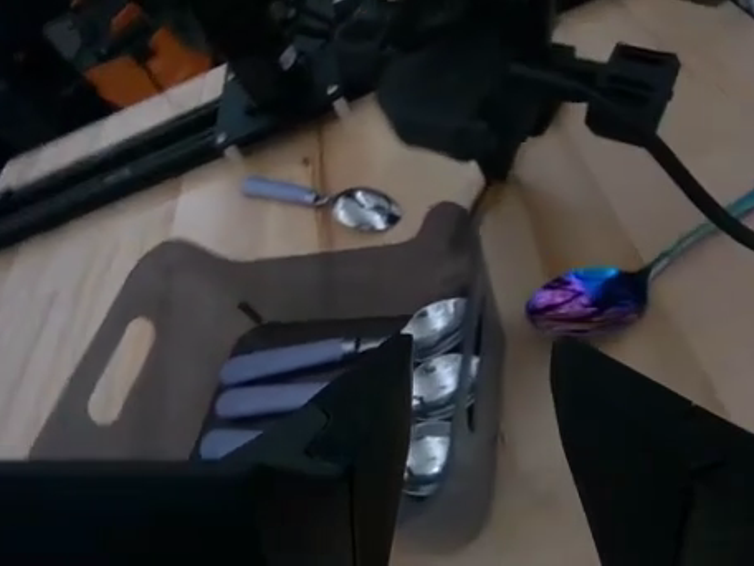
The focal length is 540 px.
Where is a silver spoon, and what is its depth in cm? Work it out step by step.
Location: (430, 434)
Edge pixels: (421, 497), (433, 420)
Size in pixels = sqrt((433 - 421)^2 + (497 - 420)^2) = 78 px
Actual size: about 3.2 cm
Distance = focal length * actual size / size in pixels = 540 * 3.2 / 78 = 22.2 cm
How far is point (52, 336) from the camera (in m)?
0.411
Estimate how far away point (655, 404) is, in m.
0.075
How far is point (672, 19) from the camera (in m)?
0.398
